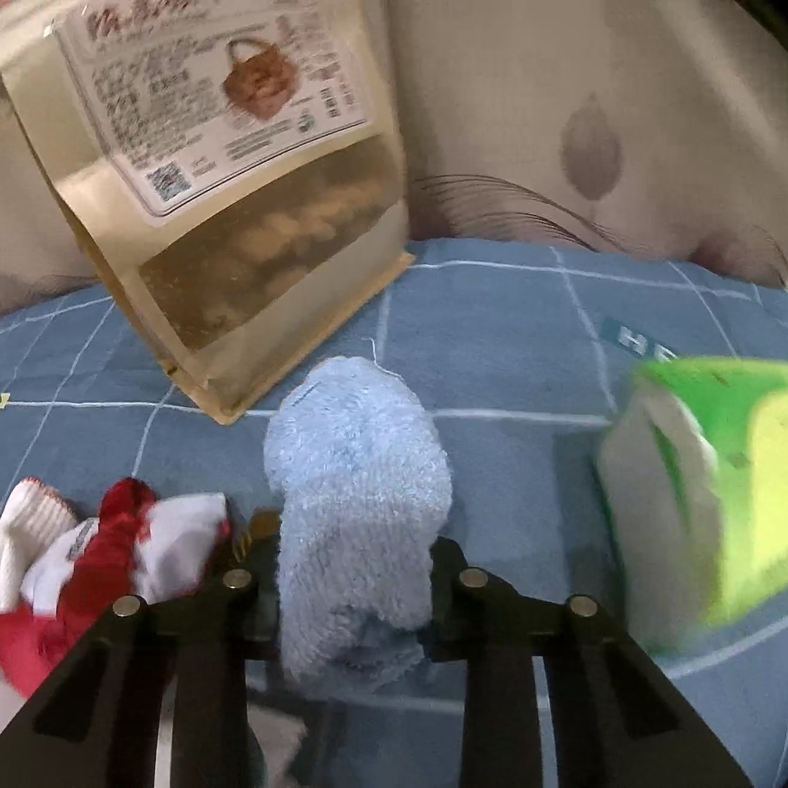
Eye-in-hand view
1. Listing the brown snack pouch and the fluffy blue sock at [357, 485] by position from left to right, someone accidentally reversed the order. Which ended up first, the brown snack pouch or the fluffy blue sock at [357, 485]?
The fluffy blue sock.
2. Suppose a coordinate system puts the brown snack pouch at a lower x than the fluffy blue sock at [357, 485]. Toward which image side, right or left, does x increase?
Right.
